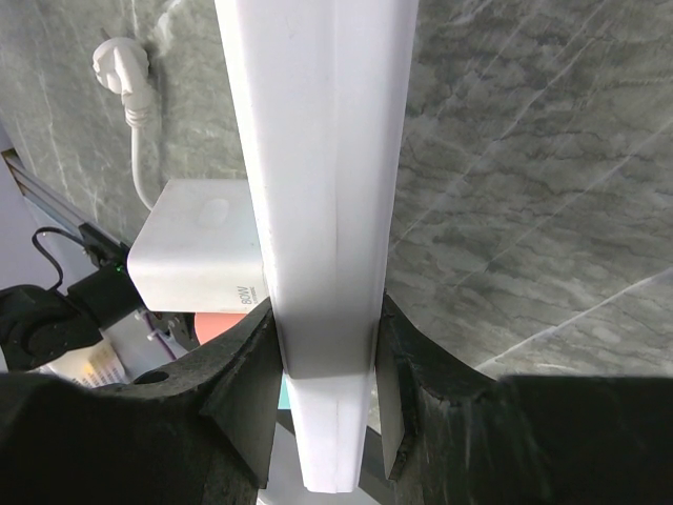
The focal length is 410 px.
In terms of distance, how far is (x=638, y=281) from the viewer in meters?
0.148

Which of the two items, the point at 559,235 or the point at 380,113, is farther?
the point at 559,235

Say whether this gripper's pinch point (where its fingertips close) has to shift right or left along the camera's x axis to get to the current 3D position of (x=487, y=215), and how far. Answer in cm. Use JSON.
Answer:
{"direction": "right", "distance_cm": 6.5}

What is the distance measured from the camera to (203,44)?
22.0cm

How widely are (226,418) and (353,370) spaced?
0.207 feet

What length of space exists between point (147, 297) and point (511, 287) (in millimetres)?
150

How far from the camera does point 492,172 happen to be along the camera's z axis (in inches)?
6.30

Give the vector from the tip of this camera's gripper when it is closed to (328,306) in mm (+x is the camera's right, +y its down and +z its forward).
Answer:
(1, -3, -38)

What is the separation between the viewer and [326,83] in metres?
0.071

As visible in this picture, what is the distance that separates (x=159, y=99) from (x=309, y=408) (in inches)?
8.98

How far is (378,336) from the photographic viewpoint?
126 millimetres

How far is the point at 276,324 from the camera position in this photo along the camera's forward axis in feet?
0.394

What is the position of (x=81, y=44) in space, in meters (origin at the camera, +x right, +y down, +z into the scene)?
(-0.190, -0.149, 0.295)

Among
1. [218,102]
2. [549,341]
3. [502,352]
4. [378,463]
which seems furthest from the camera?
[378,463]

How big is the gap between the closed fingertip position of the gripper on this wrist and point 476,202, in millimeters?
75

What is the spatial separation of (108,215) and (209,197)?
0.356 metres

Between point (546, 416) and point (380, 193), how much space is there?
0.202ft

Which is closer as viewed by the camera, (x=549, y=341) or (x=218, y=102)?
(x=549, y=341)

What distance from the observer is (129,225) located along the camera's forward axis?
0.432 meters

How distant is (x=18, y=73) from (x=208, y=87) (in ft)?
0.973

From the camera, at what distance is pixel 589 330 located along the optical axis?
17.1 cm

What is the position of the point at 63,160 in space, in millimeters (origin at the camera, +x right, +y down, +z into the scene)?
(-309, -99, 449)

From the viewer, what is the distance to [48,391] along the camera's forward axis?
0.035 m

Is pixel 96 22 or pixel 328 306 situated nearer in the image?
pixel 328 306

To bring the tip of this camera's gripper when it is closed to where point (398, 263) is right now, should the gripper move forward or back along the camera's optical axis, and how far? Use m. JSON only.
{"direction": "forward", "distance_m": 0.070}

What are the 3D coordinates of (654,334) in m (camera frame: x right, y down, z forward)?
(0.117, 0.032, 0.155)

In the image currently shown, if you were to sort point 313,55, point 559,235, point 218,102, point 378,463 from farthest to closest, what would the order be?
point 378,463, point 218,102, point 559,235, point 313,55
